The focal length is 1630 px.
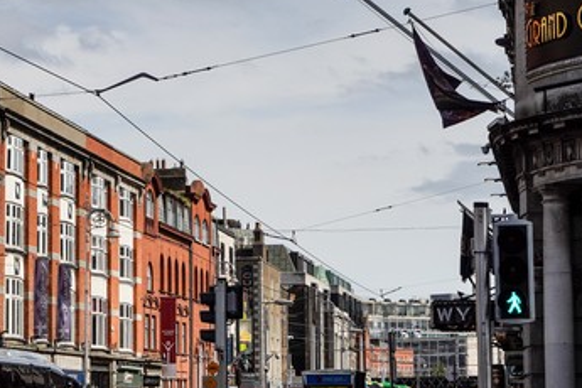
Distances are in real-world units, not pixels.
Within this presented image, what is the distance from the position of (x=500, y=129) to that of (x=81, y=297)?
5102cm

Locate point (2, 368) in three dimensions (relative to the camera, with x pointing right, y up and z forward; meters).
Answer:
(-8.34, -5.05, 47.10)

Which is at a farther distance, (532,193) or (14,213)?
(14,213)

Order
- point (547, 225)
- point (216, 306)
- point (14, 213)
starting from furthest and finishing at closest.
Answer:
point (14, 213) → point (547, 225) → point (216, 306)

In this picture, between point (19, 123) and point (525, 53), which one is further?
point (19, 123)

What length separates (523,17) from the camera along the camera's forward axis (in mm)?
29066

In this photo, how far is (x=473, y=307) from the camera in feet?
80.3

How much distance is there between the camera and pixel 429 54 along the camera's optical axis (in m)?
29.0

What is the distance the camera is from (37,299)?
70766mm

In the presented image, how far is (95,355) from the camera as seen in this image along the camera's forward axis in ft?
257

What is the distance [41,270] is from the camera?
71194 millimetres

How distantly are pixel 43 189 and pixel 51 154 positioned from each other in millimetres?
2118

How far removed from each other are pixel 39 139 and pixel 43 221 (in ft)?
12.1

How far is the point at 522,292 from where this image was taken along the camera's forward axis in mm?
16579

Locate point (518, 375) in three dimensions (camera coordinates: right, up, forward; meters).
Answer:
(6.90, -5.49, 49.71)

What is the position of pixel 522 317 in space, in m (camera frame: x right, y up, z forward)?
(2.32, -1.24, 16.47)

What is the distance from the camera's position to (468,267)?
91.4 feet

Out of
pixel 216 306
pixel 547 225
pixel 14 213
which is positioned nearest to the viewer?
pixel 216 306

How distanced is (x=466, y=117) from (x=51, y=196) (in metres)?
47.1

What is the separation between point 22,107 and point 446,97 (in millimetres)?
43086

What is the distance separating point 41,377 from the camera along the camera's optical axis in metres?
51.2

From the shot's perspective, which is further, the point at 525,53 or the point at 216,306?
the point at 525,53

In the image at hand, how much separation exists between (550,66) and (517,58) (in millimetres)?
1706
